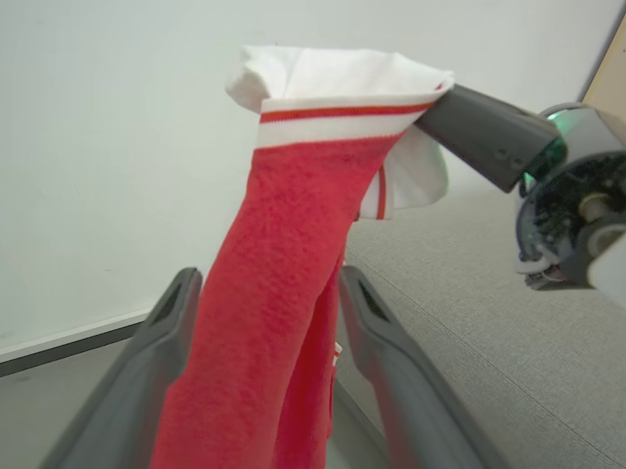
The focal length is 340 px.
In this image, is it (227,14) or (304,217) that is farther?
(227,14)

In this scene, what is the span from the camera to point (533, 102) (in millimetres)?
1279

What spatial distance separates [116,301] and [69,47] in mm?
470

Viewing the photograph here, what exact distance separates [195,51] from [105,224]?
0.34m

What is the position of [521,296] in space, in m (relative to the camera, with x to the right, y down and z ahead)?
(0.281, 0.085, 0.497)

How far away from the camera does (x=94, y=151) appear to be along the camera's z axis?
50.7 cm

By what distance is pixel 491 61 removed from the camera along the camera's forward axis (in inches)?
39.88

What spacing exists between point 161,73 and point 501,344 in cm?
61.8

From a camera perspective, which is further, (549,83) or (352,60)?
(549,83)

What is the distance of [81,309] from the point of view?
0.62m

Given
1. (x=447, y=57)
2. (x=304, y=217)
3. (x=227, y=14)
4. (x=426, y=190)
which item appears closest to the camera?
(x=304, y=217)

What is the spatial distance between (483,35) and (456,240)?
2.120 feet

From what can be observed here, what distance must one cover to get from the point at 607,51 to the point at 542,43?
473mm

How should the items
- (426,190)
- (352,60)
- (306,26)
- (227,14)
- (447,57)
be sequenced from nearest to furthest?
(352,60) < (426,190) < (227,14) < (306,26) < (447,57)

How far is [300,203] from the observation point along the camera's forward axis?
11.8cm

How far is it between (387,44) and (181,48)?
1.417 ft

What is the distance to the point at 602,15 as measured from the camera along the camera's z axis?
4.133 feet

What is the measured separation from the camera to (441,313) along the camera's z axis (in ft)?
1.58

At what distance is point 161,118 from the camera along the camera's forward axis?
1.803 feet

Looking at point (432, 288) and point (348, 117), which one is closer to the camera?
point (348, 117)

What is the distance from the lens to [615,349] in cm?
44.0

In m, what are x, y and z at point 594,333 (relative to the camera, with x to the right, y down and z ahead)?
(0.348, 0.124, 0.458)

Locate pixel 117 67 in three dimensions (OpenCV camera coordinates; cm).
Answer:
(-29.1, -25.3, 47.7)
